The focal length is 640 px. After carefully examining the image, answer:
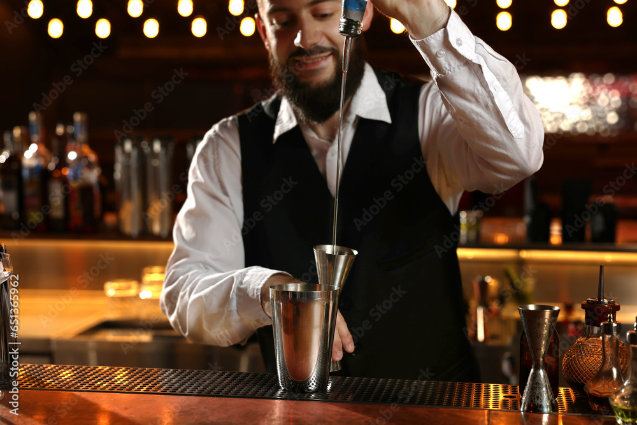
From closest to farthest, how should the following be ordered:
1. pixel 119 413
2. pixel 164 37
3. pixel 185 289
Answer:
1. pixel 119 413
2. pixel 185 289
3. pixel 164 37

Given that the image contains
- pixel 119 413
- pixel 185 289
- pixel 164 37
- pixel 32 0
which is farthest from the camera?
pixel 164 37

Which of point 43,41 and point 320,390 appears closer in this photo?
point 320,390

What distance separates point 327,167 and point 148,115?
2961mm

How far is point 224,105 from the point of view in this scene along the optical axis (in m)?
4.09

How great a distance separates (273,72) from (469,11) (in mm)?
2365

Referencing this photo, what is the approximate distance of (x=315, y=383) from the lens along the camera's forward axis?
0.95 meters

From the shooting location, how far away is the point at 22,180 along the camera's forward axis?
2703mm

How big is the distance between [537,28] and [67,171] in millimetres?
2612

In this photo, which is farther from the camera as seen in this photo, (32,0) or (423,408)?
(32,0)

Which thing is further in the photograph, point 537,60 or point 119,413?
point 537,60

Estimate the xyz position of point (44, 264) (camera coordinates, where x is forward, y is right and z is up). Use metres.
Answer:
(2.99, -1.29, -0.25)

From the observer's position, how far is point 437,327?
1.45 m

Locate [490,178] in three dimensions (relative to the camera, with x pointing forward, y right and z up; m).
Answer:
(1.20, 0.32, 0.06)

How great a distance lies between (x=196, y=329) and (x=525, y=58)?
308cm

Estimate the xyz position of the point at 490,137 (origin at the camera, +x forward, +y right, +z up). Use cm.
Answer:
(108, 29, 13)

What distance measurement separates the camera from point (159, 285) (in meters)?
2.61

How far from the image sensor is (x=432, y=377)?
145 cm

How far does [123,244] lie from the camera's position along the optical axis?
2904 mm

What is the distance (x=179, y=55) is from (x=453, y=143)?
2.74 metres

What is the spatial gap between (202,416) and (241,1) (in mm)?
1789

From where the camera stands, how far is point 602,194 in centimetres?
397

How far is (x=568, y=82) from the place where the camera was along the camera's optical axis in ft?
13.2
